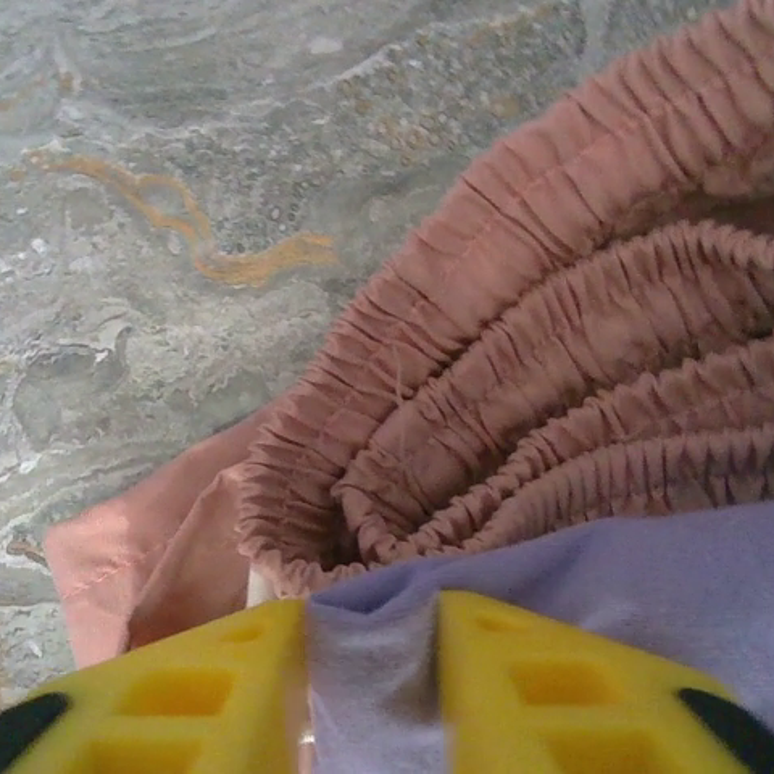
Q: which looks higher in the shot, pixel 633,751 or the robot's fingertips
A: In the shot, the robot's fingertips appear higher than pixel 633,751.
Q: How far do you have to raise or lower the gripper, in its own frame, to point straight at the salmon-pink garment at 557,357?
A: Shift 3 centimetres up.
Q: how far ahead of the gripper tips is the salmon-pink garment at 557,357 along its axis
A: Estimated 3 centimetres.
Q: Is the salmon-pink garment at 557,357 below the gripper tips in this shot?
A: No.
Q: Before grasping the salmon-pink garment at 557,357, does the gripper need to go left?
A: no
